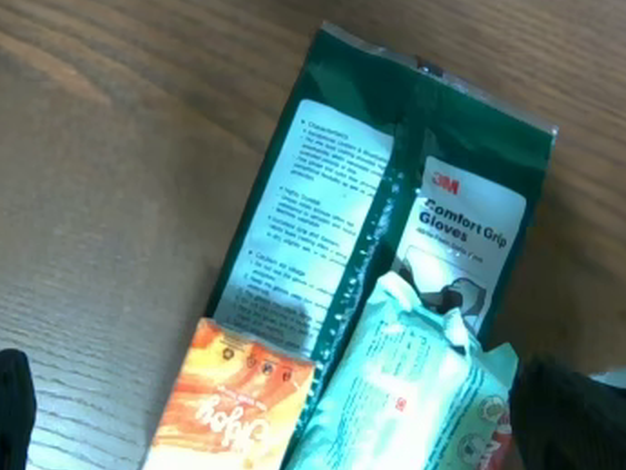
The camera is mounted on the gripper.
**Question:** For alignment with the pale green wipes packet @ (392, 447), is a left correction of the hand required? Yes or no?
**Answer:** No

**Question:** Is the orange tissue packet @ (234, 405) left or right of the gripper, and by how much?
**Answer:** That's 0.013 metres left.

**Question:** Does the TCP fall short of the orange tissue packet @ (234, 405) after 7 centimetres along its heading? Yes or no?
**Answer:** Yes

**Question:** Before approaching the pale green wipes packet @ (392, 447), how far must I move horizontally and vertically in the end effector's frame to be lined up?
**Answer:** The gripper should go 0.052 metres right and 0.137 metres down.

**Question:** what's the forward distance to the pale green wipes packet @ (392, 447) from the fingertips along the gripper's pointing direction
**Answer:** Estimated 0.100 metres.

